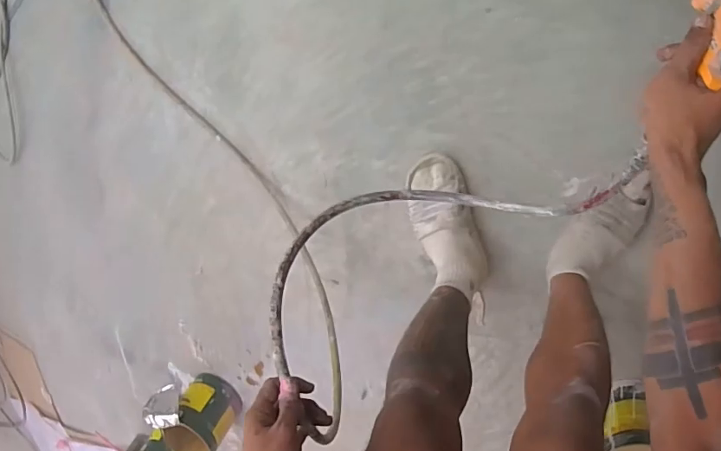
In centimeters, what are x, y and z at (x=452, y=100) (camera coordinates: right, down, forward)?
(15.1, -21.6, 89.6)

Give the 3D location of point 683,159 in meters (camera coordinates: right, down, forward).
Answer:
(0.256, -0.059, 0.370)

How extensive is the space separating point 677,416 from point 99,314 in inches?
59.51

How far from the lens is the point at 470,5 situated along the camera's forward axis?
2.689 ft

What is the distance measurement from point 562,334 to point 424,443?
10.55 inches

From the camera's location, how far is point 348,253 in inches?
44.03

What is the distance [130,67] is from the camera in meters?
1.082

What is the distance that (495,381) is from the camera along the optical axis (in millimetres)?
1112

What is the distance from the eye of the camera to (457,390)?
2.302 ft

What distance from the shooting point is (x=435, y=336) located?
76.4 cm

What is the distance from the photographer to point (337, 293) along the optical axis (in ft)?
3.818

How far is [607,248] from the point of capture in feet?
2.775

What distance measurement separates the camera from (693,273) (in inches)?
13.77

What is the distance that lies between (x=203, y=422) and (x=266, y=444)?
0.892 meters

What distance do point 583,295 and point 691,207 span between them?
435 millimetres

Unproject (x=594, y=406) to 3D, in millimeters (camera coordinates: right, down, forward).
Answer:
(269, 216, 558)
